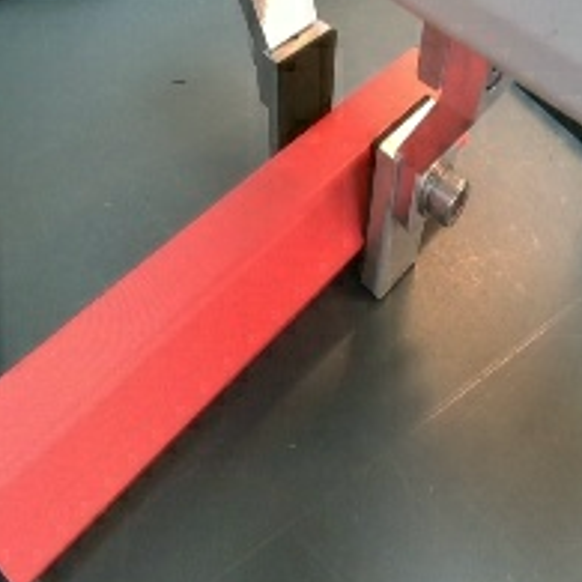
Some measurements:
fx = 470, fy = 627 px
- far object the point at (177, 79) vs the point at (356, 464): the point at (177, 79)
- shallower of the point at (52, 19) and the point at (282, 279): the point at (282, 279)
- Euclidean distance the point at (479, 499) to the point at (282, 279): 63 millimetres
